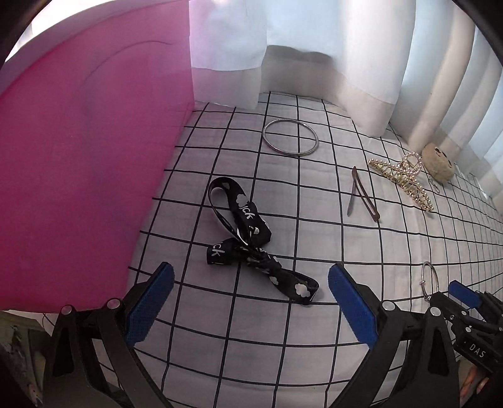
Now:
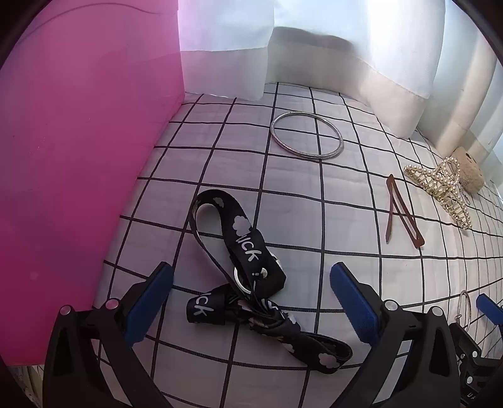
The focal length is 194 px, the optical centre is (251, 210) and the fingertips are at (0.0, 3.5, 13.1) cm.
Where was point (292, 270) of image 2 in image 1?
[275, 229]
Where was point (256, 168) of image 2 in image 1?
[251, 163]
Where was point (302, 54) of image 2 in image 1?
[290, 68]
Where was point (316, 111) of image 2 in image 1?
[299, 117]
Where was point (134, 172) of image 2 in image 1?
[161, 165]
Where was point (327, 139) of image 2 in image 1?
[306, 140]
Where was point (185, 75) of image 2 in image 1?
[194, 86]
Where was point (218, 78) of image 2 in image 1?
[222, 92]
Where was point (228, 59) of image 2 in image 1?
[230, 77]
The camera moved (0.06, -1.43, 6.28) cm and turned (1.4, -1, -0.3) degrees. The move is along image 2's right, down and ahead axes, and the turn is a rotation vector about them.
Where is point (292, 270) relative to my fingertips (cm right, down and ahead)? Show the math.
In image 1: (275, 229)
Lens distortion: too large to triangulate
Estimated depth ≈ 11.5 cm
Right of the camera ≈ 2.6 cm
Down from the camera ≈ 3.8 cm
From the fingertips = (right, down, depth) - fingertips = (2.6, 3.8, 11.5) - (0.0, 3.5, 13.1) = (2.6, 0.3, -1.6) cm
Would closing now pinch that exact spot? maybe
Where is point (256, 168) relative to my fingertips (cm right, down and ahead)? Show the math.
In image 1: (251, 163)
Lens distortion: small
With the camera's turn undone = (251, 163) rotated by (-1.4, 1, 0.3) degrees = (255, 168)
Shift in x = 255 - 256 = -1 px, too small to triangulate
Estimated depth ≈ 15.3 cm
Right of the camera = (x - centre x) × depth / focal length = (256 - 251) × 15.3 / 194 = 0.4 cm
Down from the camera = (y - centre y) × depth / focal length = (168 - 210) × 15.3 / 194 = -3.3 cm
From the fingertips = (right, down, depth) - fingertips = (0.4, -3.3, 15.3) - (0.0, 3.5, 13.1) = (0.4, -6.8, 2.2) cm
Would closing now pinch that exact spot? no
